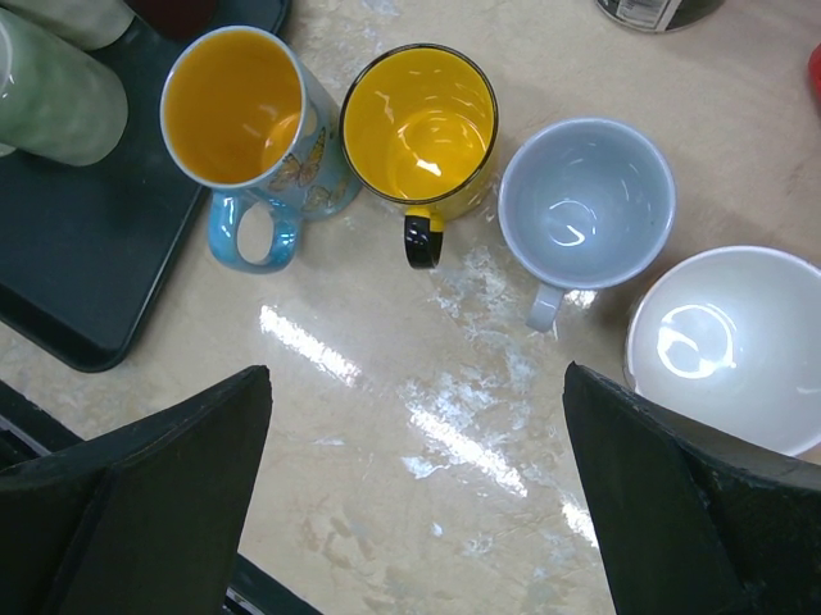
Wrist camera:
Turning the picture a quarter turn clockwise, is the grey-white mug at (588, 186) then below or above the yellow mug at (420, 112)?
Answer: below
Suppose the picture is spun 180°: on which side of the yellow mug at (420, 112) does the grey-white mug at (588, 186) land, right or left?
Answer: left
